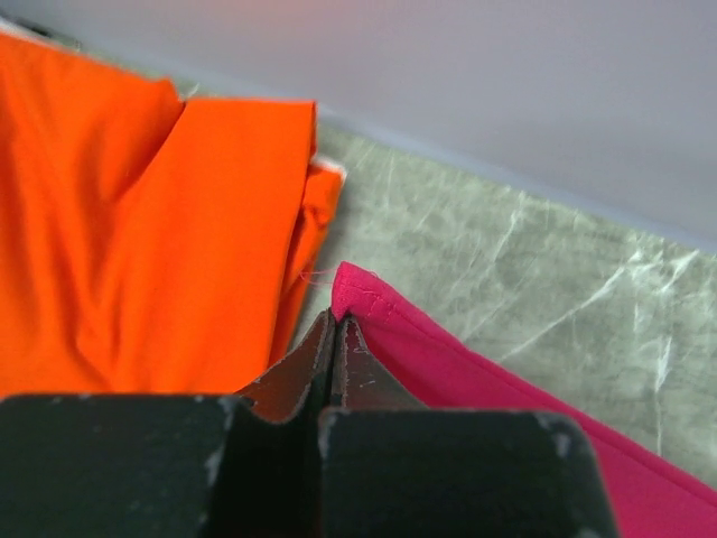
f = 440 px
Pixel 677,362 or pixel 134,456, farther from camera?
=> pixel 677,362
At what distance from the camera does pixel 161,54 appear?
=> 29.5 centimetres
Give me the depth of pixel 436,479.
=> 3.0 centimetres
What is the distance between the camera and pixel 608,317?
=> 25.2 centimetres
